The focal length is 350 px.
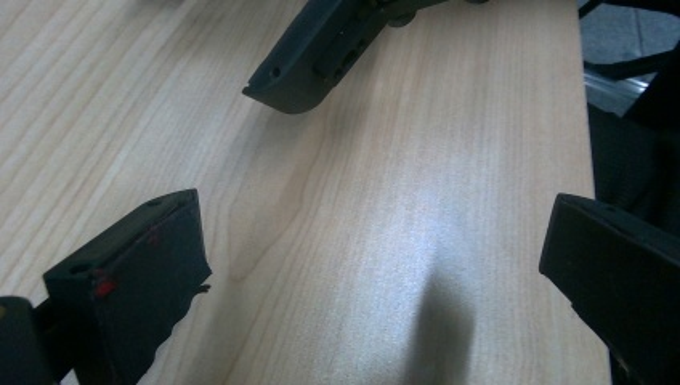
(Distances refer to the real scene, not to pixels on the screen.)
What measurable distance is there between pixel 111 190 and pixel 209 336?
60 millimetres

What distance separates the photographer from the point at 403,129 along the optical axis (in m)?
0.144

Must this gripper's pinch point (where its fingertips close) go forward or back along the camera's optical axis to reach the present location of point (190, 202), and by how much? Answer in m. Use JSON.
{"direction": "back", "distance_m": 0.037}

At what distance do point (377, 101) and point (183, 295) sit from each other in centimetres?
10.8

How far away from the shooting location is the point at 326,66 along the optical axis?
3.86 inches

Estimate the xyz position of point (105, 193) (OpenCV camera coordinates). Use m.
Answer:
(-0.079, 0.000, 0.116)

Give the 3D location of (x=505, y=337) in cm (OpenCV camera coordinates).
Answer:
(5.5, 4.8, 11.4)

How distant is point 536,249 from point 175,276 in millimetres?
122

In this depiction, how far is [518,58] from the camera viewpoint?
17.3 centimetres

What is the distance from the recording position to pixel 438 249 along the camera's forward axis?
0.124 m

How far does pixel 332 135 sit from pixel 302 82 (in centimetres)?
4.1

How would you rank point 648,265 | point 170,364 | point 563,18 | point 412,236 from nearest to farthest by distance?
point 648,265, point 170,364, point 412,236, point 563,18

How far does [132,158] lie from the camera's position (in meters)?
0.122

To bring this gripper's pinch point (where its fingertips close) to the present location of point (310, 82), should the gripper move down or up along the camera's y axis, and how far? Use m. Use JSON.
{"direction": "up", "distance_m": 0.039}

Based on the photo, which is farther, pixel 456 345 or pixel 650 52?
pixel 650 52

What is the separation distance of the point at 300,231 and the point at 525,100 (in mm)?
122

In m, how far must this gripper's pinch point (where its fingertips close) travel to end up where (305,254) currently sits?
0.025

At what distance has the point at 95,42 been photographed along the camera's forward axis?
0.142 meters

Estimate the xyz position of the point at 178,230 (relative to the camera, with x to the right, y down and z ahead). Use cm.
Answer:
(-3.4, 0.8, 7.3)

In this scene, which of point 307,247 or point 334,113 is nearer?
point 307,247

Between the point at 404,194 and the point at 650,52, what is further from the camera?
the point at 650,52

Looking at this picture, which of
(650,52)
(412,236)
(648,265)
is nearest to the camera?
(648,265)

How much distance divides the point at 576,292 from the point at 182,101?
0.142m

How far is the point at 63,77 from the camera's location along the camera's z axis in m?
0.133

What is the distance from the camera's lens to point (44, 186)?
4.49 inches

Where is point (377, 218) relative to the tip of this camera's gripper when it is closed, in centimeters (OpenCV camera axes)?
(0.4, 0.2, 1.2)

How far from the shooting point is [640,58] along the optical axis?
39.06 inches
